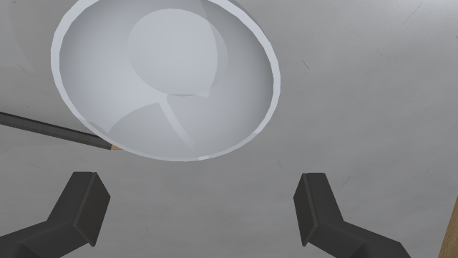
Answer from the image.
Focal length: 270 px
How far do I shift left or right to line up with the bowl at (167, 74) in metres? Reply in plain English. 0.020 m left, approximately.
How far do I shift left or right to line up with the surface at (290, 184) in metres? Reply in plain English. 0.069 m right, approximately.
How far do I shift left or right to line up with the pencil at (54, 131) in metres? Reply in plain English. 0.100 m left, approximately.
How far do I shift left or right to line up with the surface at (31, 7) in metres? Reply in plain English. 0.078 m left, approximately.
How far do I shift left or right to line up with the surface at (262, 206) in metres? Reply in plain English. 0.047 m right, approximately.
